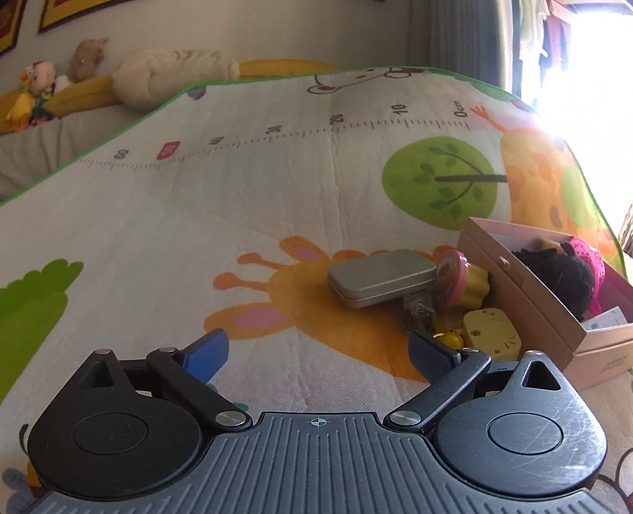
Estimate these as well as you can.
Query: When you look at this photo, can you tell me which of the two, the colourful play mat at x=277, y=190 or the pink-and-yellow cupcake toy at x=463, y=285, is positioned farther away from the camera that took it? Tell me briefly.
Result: The colourful play mat, I'd say.
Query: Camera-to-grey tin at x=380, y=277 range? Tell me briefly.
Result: 24.3 cm.
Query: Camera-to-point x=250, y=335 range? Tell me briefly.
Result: Close to 20.6 cm.
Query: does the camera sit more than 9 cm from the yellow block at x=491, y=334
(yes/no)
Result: yes
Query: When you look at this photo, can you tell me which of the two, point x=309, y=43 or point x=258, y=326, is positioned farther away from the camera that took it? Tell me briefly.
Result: Point x=309, y=43, by depth.
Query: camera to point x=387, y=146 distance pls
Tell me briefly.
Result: 37.0 cm, roughly.
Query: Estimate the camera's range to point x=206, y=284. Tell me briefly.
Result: About 25.4 cm from the camera.
